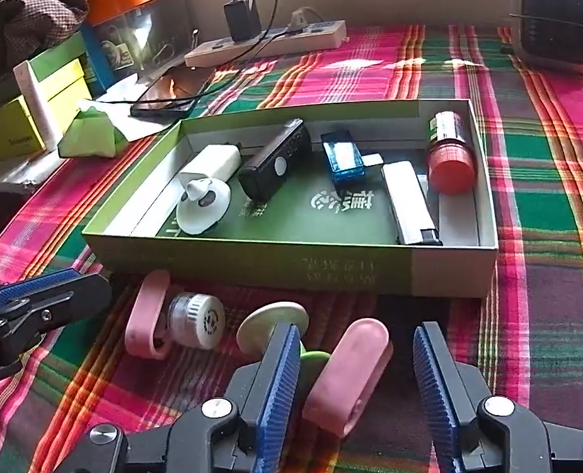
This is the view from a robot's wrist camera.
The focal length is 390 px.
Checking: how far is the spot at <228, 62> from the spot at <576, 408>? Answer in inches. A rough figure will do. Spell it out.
twenty-three inches

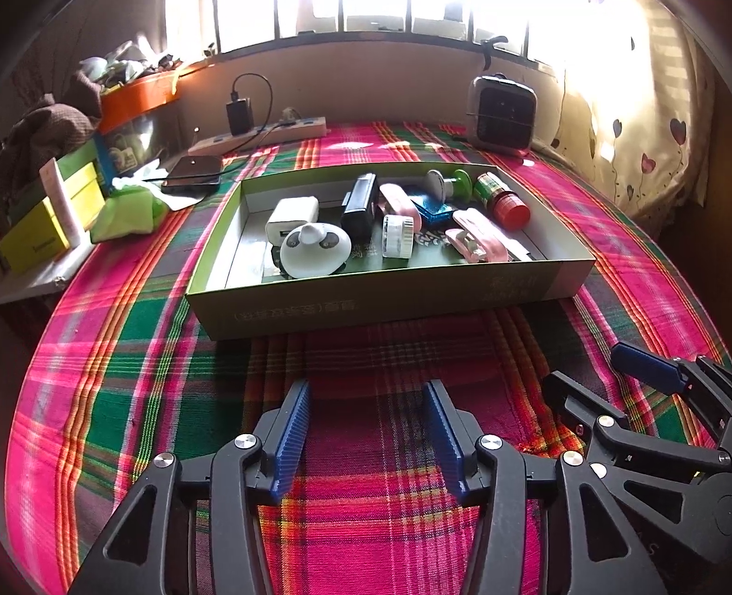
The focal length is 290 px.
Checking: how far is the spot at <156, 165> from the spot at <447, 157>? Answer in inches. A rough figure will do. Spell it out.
sixteen inches

